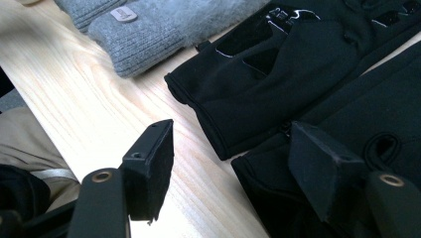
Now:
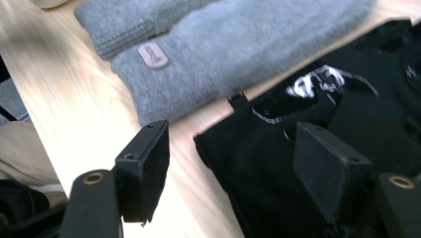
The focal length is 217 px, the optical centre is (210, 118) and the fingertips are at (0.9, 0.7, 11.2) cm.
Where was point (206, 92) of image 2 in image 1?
[172, 38]
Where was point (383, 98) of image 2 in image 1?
[326, 21]
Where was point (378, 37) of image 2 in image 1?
out of view
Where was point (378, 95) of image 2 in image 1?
[321, 19]
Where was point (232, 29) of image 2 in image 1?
out of view
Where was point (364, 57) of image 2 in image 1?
out of view
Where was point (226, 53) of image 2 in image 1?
[188, 3]
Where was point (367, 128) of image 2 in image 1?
[313, 45]
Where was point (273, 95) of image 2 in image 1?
[233, 35]
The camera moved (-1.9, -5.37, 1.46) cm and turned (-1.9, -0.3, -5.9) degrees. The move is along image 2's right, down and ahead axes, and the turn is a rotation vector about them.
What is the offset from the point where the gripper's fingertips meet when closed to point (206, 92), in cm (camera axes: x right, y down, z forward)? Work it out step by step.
Same point in image 1: (172, 38)
Lens distortion: small
With the camera's turn undone = (172, 38) rotated by (1.9, 0.3, 5.9) degrees = (182, 26)
Shift in y = 26 − 92 = -66 px
Pixels from centre = 26 − 118 = -92 px
Depth = (focal length × move down − pixels from centre × move ahead) / shift = (217 × (-5.37) − (-92) × 1.46) / (-66) = (-1165.29 − (-134.32)) / (-66) = -1030.97 / (-66) = 15.6 cm
Right of the camera = (x − centre x) × depth / focal length = (206 − 210) × 15.6 / 217 = -0.3 cm
Down from the camera = (y − centre y) × depth / focal length = (92 − 118) × 15.6 / 217 = -1.9 cm
Offset = (right, down, depth) − fingertips = (-0.3, -1.9, 15.6) − (0.9, 0.7, 11.2) = (-1.2, -2.6, 4.4) cm
Between the fingers? no
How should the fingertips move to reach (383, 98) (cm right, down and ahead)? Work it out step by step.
Same point in image 1: (326, 21)
Lens distortion: small
With the camera's turn undone = (326, 21) rotated by (1.9, 0.3, 5.9) degrees = (339, 25)
Shift in y = 25 − 98 = -73 px
Pixels from centre = 25 − 118 = -93 px
Depth = (focal length × move down − pixels from centre × move ahead) / shift = (217 × (-5.37) − (-93) × 1.46) / (-73) = (-1165.29 − (-135.78)) / (-73) = -1029.51 / (-73) = 14.1 cm
Right of the camera ≈ 11.4 cm
Down from the camera ≈ -1.3 cm
Offset = (right, down, depth) − fingertips = (11.4, -1.3, 14.1) − (0.9, 0.7, 11.2) = (10.5, -2.0, 2.9) cm
Between the fingers? no
